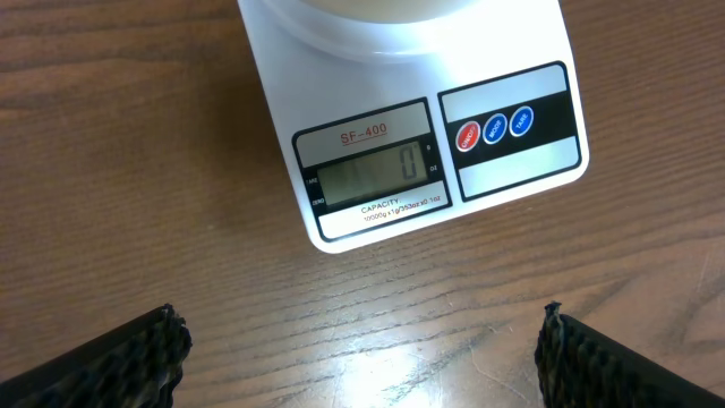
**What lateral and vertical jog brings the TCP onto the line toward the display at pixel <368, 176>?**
Correction is 0.2 cm right and 0.5 cm up.

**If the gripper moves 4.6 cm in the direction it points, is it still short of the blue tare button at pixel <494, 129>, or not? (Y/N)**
Y

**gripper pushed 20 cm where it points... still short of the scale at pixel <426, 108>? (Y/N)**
N

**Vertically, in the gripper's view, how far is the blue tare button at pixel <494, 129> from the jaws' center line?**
That's 2.5 cm up, gripper frame.

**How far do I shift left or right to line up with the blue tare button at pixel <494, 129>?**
Estimate: 6.5 cm right.

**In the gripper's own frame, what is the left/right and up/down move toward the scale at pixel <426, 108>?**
Move 3.0 cm right and 3.5 cm up.

